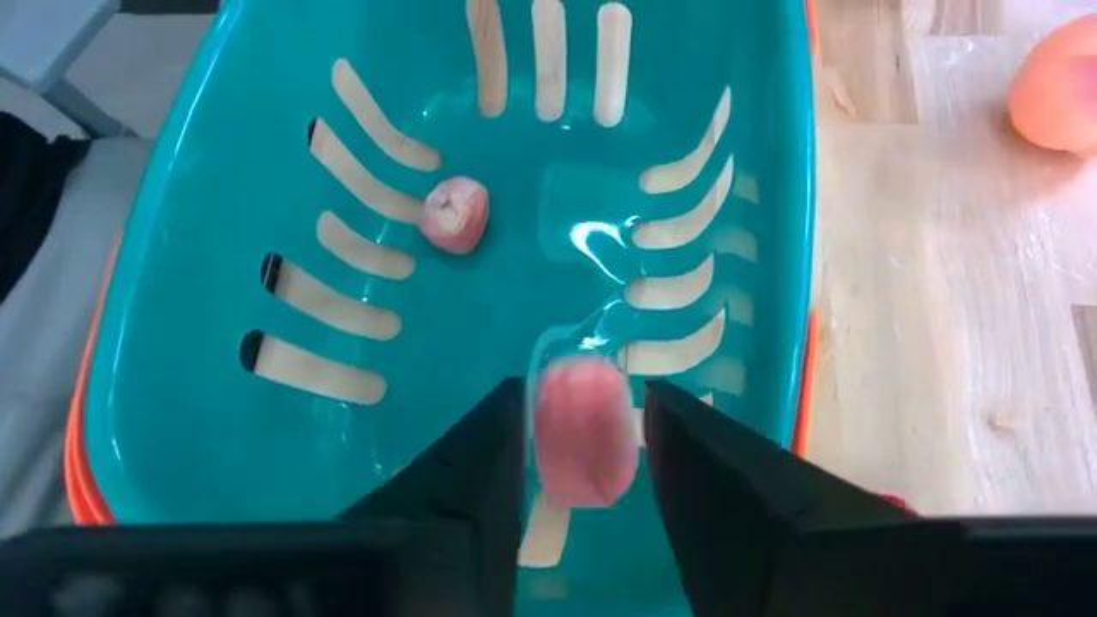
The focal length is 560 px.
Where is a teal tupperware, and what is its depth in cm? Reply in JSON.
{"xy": [206, 292], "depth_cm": 15.6}
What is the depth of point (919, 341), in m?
0.21
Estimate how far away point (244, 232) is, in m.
0.17
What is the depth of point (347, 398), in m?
0.21
